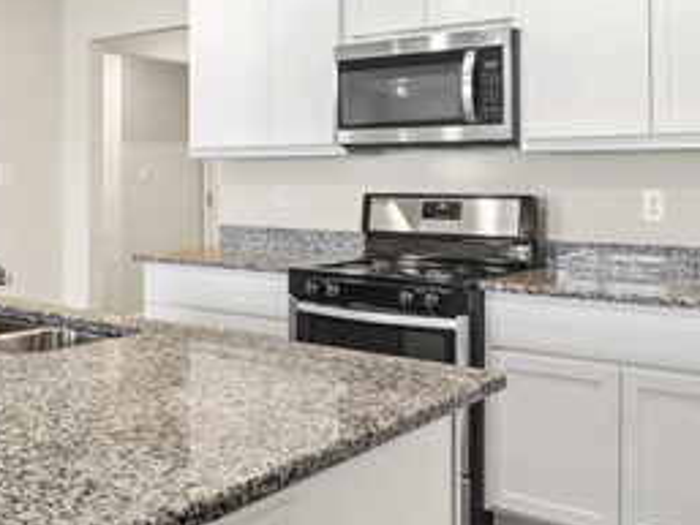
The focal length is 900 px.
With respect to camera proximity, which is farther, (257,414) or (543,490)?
(543,490)

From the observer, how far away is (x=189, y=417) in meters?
1.26

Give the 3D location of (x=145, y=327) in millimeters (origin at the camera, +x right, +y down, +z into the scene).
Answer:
(-463, 146, 1999)

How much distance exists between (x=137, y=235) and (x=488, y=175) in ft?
10.1

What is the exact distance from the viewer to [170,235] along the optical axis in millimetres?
6301

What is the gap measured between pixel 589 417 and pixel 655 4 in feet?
4.24

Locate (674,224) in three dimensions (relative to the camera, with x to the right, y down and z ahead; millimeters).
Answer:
(1092, -141, 3295)

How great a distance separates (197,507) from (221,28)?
3.23 meters

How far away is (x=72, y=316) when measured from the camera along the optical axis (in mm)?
2109

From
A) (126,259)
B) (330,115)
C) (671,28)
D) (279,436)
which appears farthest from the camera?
(126,259)

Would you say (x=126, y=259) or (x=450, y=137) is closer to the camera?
(x=450, y=137)

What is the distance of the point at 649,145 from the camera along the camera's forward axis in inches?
118

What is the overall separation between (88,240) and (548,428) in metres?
2.96

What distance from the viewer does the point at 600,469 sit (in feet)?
9.49

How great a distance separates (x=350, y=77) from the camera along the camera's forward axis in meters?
3.52

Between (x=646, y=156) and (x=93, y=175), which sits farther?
(x=93, y=175)

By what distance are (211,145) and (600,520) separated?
2181 millimetres

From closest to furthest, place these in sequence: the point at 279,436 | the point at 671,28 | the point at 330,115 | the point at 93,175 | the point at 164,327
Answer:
the point at 279,436, the point at 164,327, the point at 671,28, the point at 330,115, the point at 93,175

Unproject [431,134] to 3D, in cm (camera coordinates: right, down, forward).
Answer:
(28, -47, 335)

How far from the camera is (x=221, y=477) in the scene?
101 cm

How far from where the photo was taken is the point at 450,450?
1622mm

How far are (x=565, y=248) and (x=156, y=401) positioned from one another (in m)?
2.42

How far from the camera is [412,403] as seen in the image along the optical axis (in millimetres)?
1387
